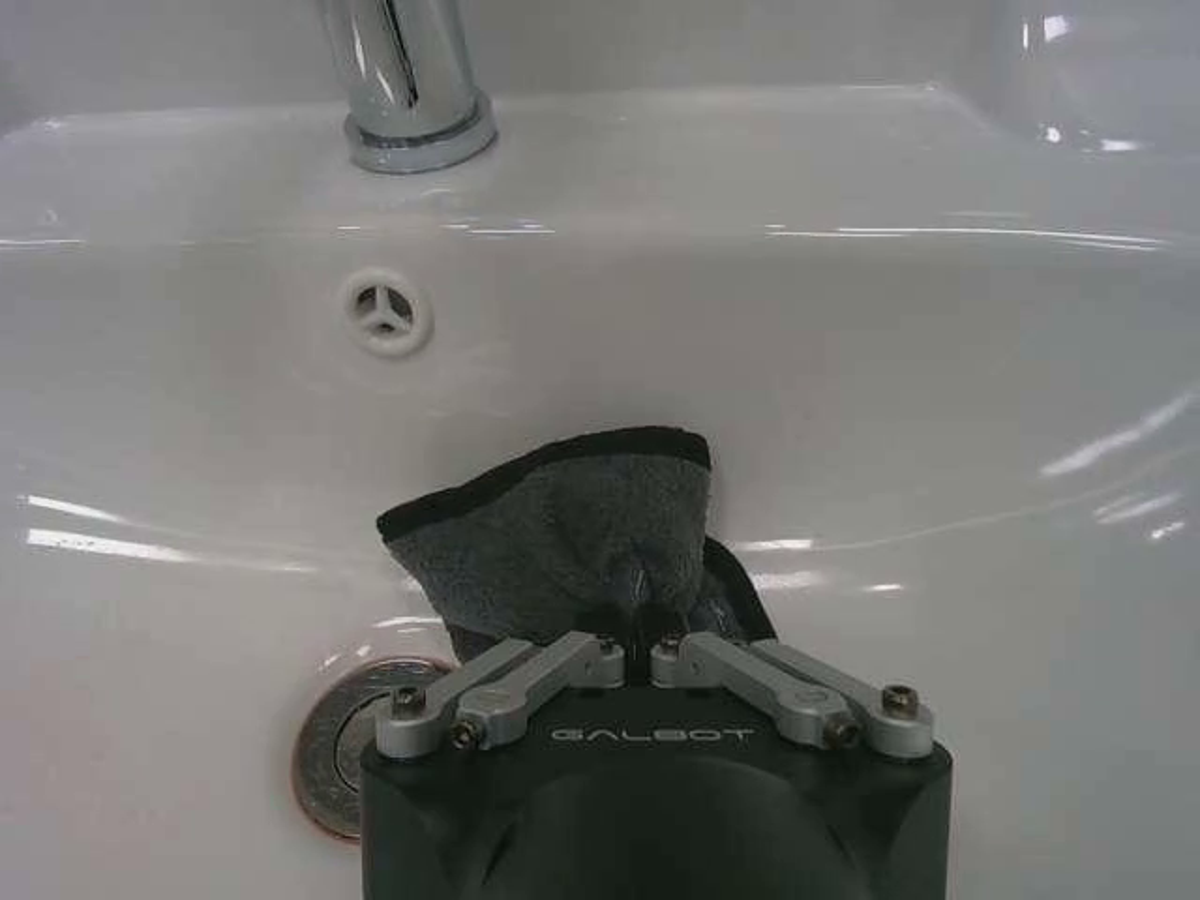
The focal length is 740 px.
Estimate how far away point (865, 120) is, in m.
0.241
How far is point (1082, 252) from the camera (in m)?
0.196
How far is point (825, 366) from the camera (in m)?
0.222
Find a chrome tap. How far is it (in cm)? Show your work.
Pixel: (404, 77)
Edges: (345, 92), (469, 64)
Size in the image = sqrt((469 - 345)**2 + (92 - 64)**2) = 127 px
True size ~ 4.2 cm
Distance = focal length * true size / size in the image = 740 * 4.2 / 127 = 24.5 cm
